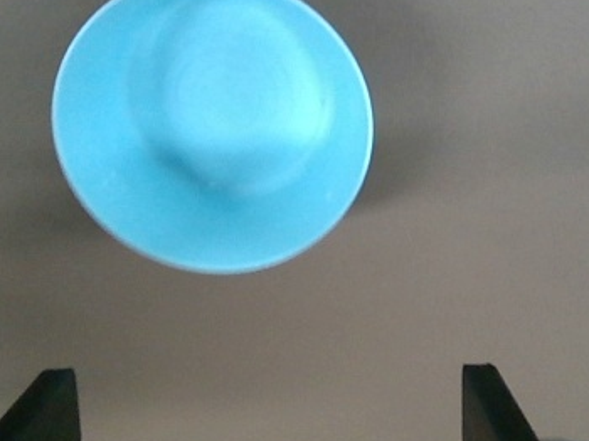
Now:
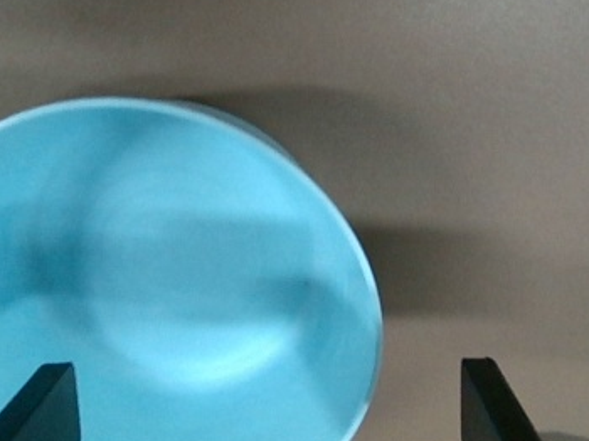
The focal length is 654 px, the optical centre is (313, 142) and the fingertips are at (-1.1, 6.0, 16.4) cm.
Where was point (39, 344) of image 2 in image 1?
[148, 172]
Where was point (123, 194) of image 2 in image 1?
[189, 56]
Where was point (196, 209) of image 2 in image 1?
[241, 60]
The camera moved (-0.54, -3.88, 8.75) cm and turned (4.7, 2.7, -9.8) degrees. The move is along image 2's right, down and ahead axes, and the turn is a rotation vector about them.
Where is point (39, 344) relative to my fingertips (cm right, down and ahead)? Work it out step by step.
Same point in image 1: (148, 172)
Lens distortion: small
Corrected for the turn = (148, 172) rotated by (-4.7, -2.7, 9.8) degrees = (107, 195)
Shift in y = 195 - 344 = -149 px
Pixels from centre = 195 - 142 = 53 px
Depth = (focal length * move down - pixels from centre * move ahead) / shift = (654 * (-3.88) - 53 * 8.75) / (-149) = (-2537.52 - 463.75) / (-149) = -3001.27 / (-149) = 20.1 cm
Right of the camera = (x - centre x) * depth / focal length = (39 - 313) * 20.1 / 654 = -8.4 cm
Down from the camera = (y - centre y) * depth / focal length = (344 - 142) * 20.1 / 654 = 6.2 cm
From the fingertips = (right, down, depth) - fingertips = (-8.4, 6.2, 20.1) - (-1.1, 6.0, 16.4) = (-7.3, 0.2, 3.7) cm
Is that point where the fingertips would close? no
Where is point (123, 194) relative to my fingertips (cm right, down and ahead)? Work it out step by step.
Same point in image 1: (189, 56)
Lens distortion: small
Corrected for the turn = (189, 56) rotated by (-4.7, -2.7, 9.8) degrees = (170, 87)
Shift in y = 87 - 194 = -107 px
Pixels from centre = 87 - 142 = -55 px
Depth = (focal length * move down - pixels from centre * move ahead) / shift = (654 * (-3.88) - (-55) * 8.75) / (-107) = (-2537.52 - (-481.25)) / (-107) = -2056.27 / (-107) = 19.2 cm
Right of the camera = (x - centre x) * depth / focal length = (123 - 313) * 19.2 / 654 = -5.6 cm
Down from the camera = (y - centre y) * depth / focal length = (194 - 142) * 19.2 / 654 = 1.5 cm
From the fingertips = (right, down, depth) - fingertips = (-5.6, 1.5, 19.2) - (-1.1, 6.0, 16.4) = (-4.5, -4.5, 2.8) cm
Is that point where the fingertips would close? no
